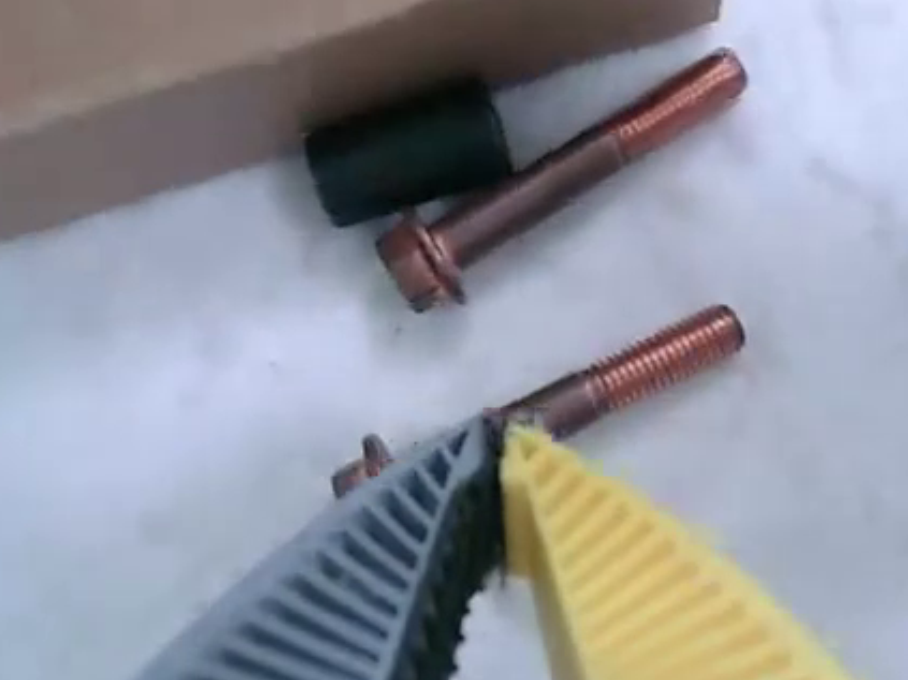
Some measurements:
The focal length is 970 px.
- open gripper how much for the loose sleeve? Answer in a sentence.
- The loose sleeve is roughly 0.022 meters across.
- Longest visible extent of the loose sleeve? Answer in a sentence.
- The longest visible dimension of the loose sleeve is 0.042 meters.
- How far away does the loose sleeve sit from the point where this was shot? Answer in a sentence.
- The distance from the camera to the loose sleeve comes out to 0.209 meters.
